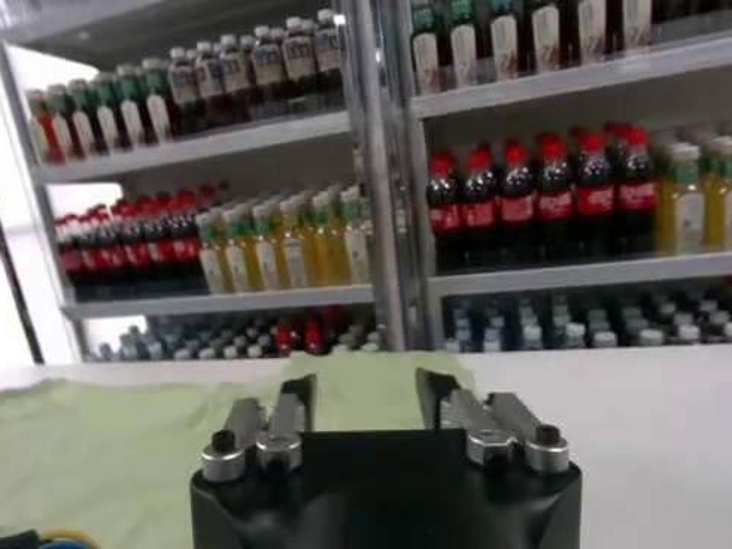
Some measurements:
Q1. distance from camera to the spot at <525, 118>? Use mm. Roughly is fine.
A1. Close to 1200 mm.

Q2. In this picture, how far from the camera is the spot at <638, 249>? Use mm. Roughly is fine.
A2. That's 940 mm.

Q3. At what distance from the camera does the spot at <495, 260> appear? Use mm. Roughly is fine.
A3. 1011 mm.

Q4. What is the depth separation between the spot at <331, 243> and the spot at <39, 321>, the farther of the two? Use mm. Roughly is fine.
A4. About 1176 mm.

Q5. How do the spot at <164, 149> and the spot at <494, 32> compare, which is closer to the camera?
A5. Pretty sure it's the spot at <494, 32>.

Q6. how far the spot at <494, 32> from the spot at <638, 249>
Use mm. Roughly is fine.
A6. About 489 mm, straight-line.

